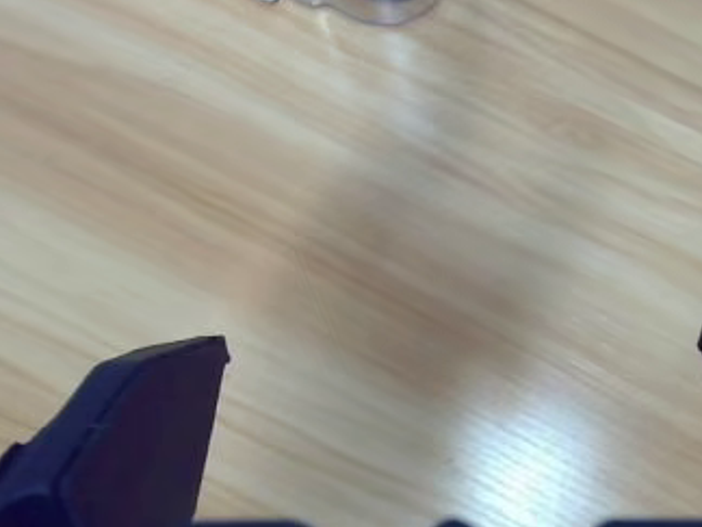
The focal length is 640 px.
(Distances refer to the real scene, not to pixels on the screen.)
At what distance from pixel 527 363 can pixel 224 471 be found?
0.150m

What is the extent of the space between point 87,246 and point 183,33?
10.8 centimetres

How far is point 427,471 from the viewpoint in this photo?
0.936ft

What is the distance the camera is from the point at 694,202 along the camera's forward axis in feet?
0.934

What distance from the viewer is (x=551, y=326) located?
28.7cm

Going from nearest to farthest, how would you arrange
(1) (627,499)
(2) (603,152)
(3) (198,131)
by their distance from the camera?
(1) (627,499), (2) (603,152), (3) (198,131)

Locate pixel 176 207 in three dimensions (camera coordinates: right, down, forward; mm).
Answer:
(-79, -24, 322)

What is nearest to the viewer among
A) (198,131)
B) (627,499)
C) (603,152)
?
(627,499)

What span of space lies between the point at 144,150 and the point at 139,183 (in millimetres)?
15

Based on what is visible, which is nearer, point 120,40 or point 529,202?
point 529,202

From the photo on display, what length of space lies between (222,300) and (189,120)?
0.084 meters

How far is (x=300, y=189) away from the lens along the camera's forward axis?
0.314 meters

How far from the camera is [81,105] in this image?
0.336 metres

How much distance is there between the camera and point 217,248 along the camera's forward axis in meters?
0.316

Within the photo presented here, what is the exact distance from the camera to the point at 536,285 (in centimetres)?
29.1

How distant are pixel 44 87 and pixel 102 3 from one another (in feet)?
0.157

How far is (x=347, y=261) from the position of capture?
30.6 cm

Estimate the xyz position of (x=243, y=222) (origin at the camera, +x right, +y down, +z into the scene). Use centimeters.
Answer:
(-4.9, -1.8, 31.6)

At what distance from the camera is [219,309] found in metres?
0.312

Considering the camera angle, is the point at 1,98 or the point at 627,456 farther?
the point at 1,98

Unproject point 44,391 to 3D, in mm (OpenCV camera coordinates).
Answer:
(-141, 61, 319)

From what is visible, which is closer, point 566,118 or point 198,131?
point 566,118

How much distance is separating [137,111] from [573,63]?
20.2cm
